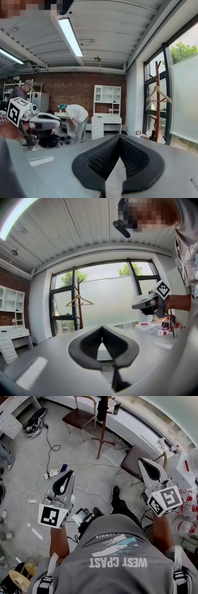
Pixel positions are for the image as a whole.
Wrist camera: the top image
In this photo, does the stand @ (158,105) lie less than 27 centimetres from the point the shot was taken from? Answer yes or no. No.
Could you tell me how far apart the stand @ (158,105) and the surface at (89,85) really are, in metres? 2.827 metres.
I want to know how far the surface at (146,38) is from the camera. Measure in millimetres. 1128 millimetres.
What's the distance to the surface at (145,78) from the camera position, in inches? 73.5 inches.
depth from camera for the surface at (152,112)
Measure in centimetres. 145.6 centimetres.
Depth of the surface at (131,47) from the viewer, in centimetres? 177.9 centimetres.
